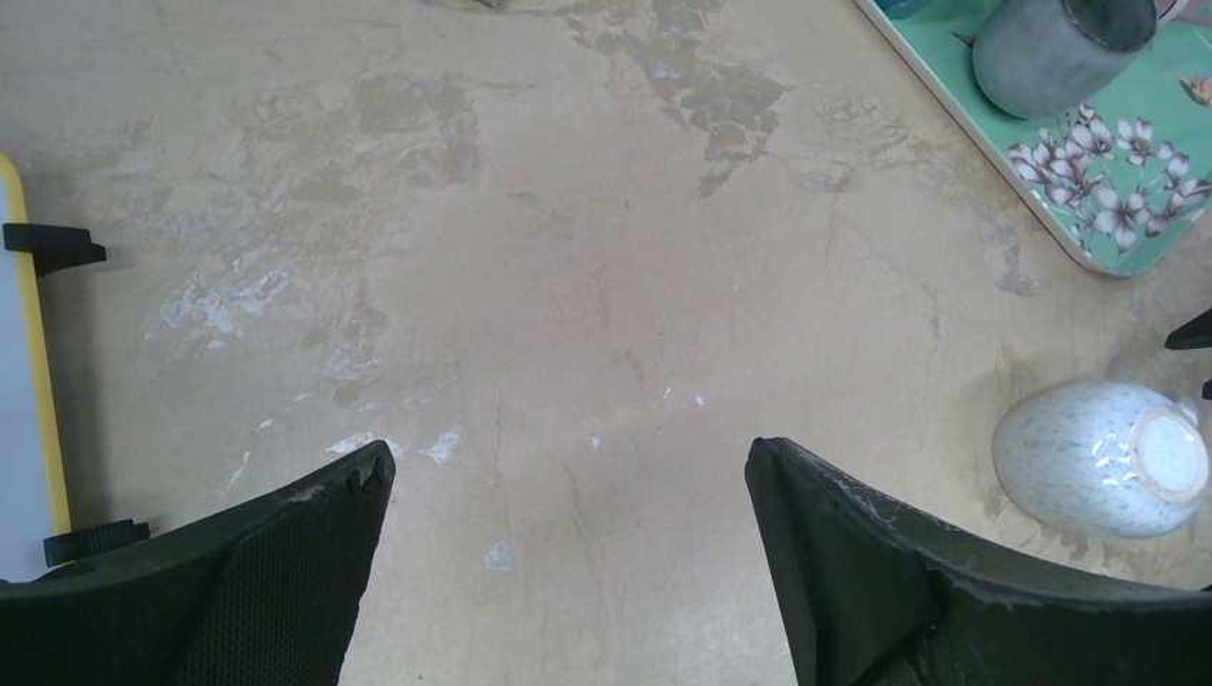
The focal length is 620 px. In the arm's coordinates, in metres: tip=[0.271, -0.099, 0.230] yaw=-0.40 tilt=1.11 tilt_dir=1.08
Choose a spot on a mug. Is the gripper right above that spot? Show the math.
Mug: pixel (1099, 453)
Going straight down, the gripper lands at: (527, 490)
Error right in the image ≈ 0.319 m
Error up in the image ≈ 0.020 m
Image right, in the arm's axes = (cos(yaw), sin(yaw)) = (cos(-0.40), sin(-0.40)) = (0.921, -0.389)
Image up, in the arm's axes = (-sin(yaw), cos(yaw)) = (0.389, 0.921)
Move = error right · image right + error up · image up = 0.319 · (0.921, -0.389) + 0.020 · (0.389, 0.921) = (0.302, -0.106) m
Target = tip + move = (0.271, -0.099) + (0.302, -0.106) = (0.573, -0.205) m
Distance to move = √(0.302² + (-0.106)²) = 0.320 m
Lined up (within 0.02 m)? 0.320 ≥ 0.02, so no
